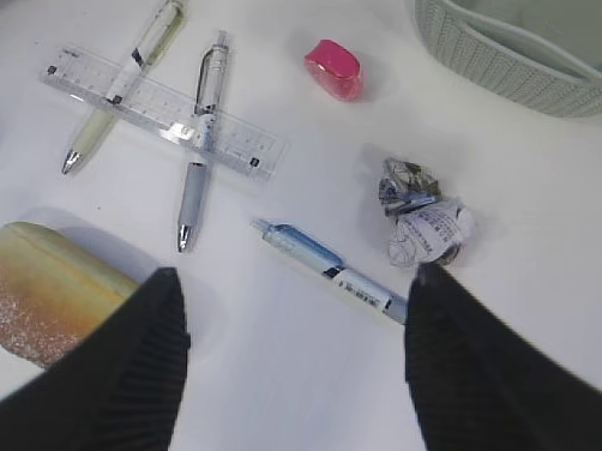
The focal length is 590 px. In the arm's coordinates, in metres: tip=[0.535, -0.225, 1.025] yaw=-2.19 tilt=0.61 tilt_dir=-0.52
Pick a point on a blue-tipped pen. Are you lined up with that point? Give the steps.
Blue-tipped pen: pixel (331, 269)
Going straight down, the gripper lands at: (312, 272)
Offset right in the image ≈ 0.011 m
Offset up in the image ≈ 0.002 m
Image right, in the arm's axes = (cos(yaw), sin(yaw)) = (cos(-2.19), sin(-2.19)) = (-0.580, -0.814)
Image up, in the arm's axes = (-sin(yaw), cos(yaw)) = (0.814, -0.580)
Move = offset right * image right + offset up * image up = 0.011 * (-0.580, -0.814) + 0.002 * (0.814, -0.580) = (-0.005, -0.010) m
Target = tip + move = (0.535, -0.225) + (-0.005, -0.010) = (0.530, -0.235) m
Distance to move = sqrt((-0.005)^2 + (-0.010)^2) = 0.011 m
Lined up (within 0.02 m)? 0.011 < 0.02, so yes
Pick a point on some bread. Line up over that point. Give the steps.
Bread: pixel (50, 289)
Going straight down, the gripper lands at: (312, 272)
Offset right in the image ≈ -0.134 m
Offset up in the image ≈ -0.006 m
Image right, in the arm's axes = (cos(yaw), sin(yaw)) = (cos(-2.19), sin(-2.19)) = (-0.580, -0.814)
Image up, in the arm's axes = (-sin(yaw), cos(yaw)) = (0.814, -0.580)
Move = offset right * image right + offset up * image up = -0.134 * (-0.580, -0.814) + (-0.006) * (0.814, -0.580) = (0.073, 0.113) m
Target = tip + move = (0.535, -0.225) + (0.073, 0.113) = (0.608, -0.112) m
Distance to move = sqrt(0.073^2 + 0.113^2) = 0.135 m
Already lined up (within 0.02 m)? 0.135 >= 0.02, so no
